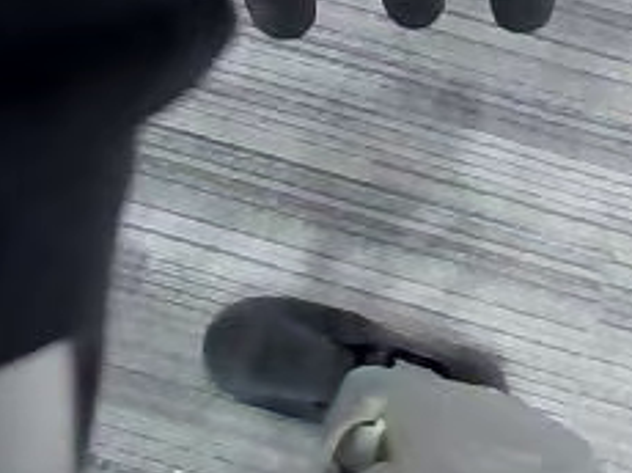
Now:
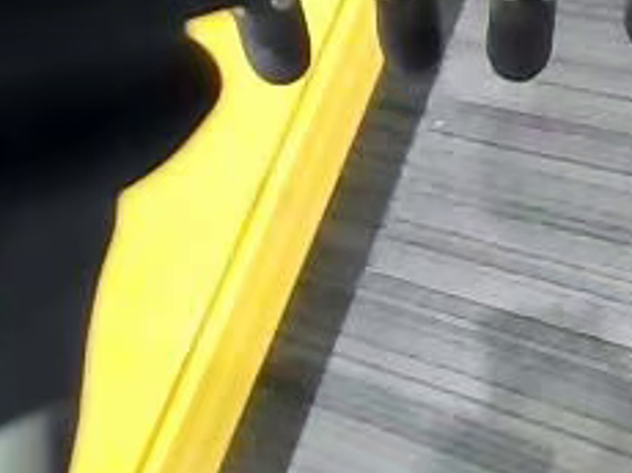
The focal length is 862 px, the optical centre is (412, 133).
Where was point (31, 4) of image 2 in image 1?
on the gripper
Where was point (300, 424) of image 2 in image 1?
out of view
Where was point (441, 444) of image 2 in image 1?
hidden
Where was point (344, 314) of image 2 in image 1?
out of view
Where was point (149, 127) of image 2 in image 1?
on the gripper
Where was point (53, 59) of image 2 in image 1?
on the gripper
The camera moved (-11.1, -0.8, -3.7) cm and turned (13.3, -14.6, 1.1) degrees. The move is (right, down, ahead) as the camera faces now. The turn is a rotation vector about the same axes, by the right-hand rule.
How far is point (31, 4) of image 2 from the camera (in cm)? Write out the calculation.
Same point in image 1: it moves with the camera, so can't triangulate
Depth ≈ 5.8 cm
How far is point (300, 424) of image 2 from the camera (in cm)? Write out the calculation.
Same point in image 1: out of view, so can't triangulate
Depth ≈ 61.0 cm
